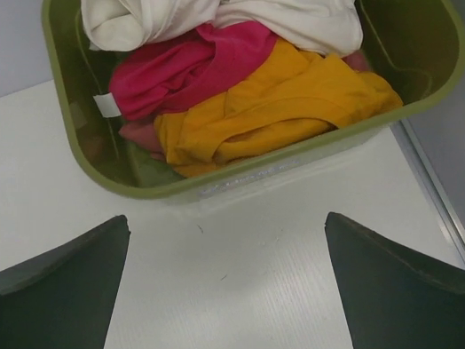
(1) Does the metal rail at (441, 205) lie closer than 20 in to the tips of the claw? Yes or no?
Solution: Yes.
